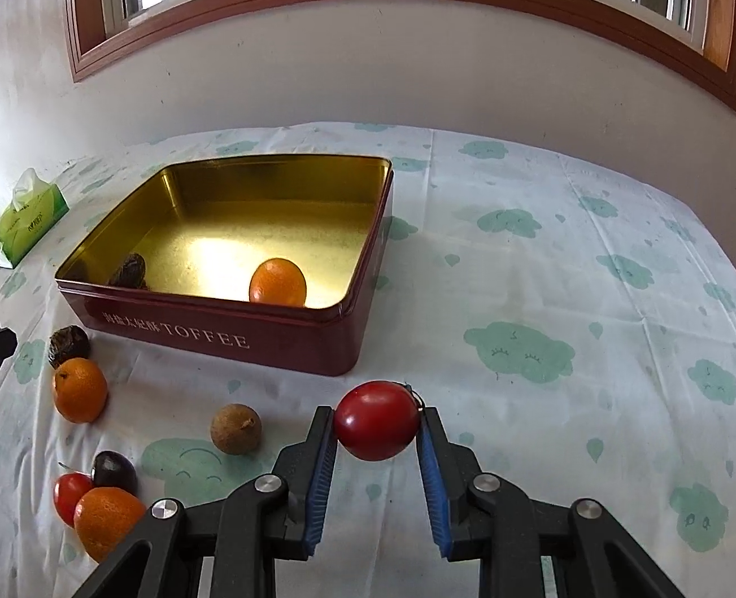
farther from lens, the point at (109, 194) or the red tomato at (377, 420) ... the point at (109, 194)
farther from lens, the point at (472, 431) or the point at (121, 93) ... the point at (121, 93)
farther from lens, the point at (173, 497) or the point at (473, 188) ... the point at (473, 188)
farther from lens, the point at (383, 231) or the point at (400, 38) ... the point at (400, 38)
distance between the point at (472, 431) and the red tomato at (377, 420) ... 8.0 centimetres
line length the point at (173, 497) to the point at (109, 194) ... 46.1 centimetres
